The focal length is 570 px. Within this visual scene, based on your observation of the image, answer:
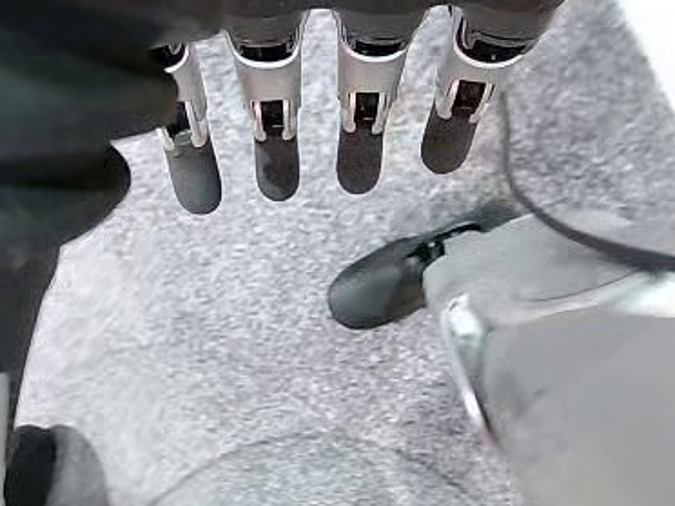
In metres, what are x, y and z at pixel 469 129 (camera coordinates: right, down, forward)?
(0.038, -0.035, 0.173)

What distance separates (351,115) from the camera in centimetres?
16.7

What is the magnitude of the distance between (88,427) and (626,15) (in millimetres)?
682

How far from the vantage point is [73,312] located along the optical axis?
615 millimetres

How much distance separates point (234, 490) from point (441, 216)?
14.43 inches

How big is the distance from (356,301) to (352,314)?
0.044ft

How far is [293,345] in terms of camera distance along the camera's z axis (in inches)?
23.27

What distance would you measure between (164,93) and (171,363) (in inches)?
22.93

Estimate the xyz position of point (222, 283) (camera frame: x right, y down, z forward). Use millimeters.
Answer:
(-121, 33, 596)

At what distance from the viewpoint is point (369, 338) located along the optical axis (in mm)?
584

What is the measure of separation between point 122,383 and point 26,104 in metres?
0.624

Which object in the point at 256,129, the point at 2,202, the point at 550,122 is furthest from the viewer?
the point at 550,122

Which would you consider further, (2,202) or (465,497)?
(465,497)

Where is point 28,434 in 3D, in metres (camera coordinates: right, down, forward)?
(-0.357, 0.209, 0.629)

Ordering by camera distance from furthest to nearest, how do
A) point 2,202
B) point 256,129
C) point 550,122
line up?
point 550,122 → point 256,129 → point 2,202

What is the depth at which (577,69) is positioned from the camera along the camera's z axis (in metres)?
0.568

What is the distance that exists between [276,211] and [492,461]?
1.106 ft

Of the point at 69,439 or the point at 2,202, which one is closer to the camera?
the point at 2,202

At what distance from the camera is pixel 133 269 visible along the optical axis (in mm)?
606

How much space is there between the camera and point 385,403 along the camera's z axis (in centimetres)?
58.2

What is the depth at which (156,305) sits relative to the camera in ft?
1.982

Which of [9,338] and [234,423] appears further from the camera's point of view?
[234,423]

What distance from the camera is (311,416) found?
23.21 inches
